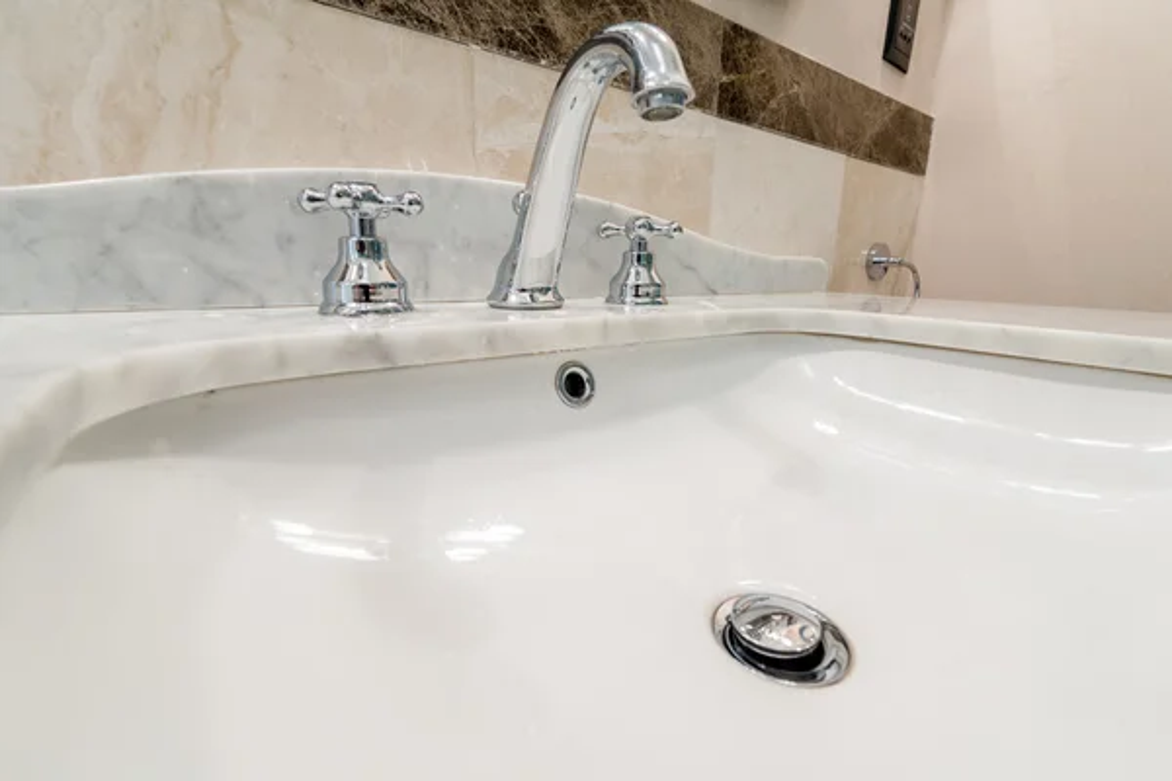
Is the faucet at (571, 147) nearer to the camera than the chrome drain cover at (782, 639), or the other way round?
The chrome drain cover is closest.
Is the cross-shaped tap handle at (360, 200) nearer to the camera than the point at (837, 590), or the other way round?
The point at (837, 590) is closest.
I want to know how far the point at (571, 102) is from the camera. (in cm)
Looks like 39.3 centimeters.
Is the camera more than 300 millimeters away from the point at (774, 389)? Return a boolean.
true
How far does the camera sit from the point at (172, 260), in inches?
Looks like 15.9 inches.
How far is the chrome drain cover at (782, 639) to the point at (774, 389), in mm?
Somewhere around 244 millimeters.
